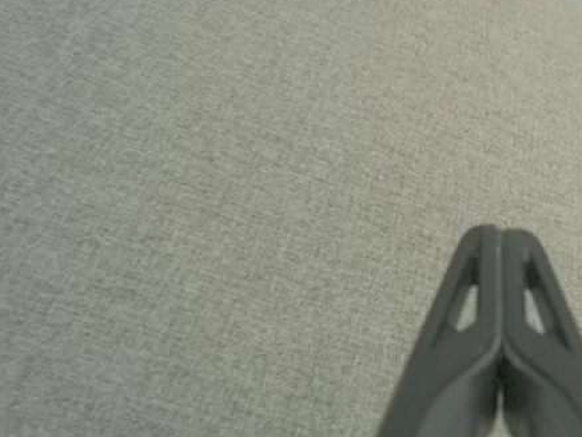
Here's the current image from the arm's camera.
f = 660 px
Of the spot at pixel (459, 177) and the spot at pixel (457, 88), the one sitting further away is the spot at pixel (457, 88).
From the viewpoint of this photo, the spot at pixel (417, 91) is 10.8 inches away.
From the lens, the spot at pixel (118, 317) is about 7.5 inches away.
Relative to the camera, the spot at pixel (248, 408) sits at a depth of 7.1 inches.
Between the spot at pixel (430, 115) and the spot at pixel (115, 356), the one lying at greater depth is the spot at pixel (430, 115).
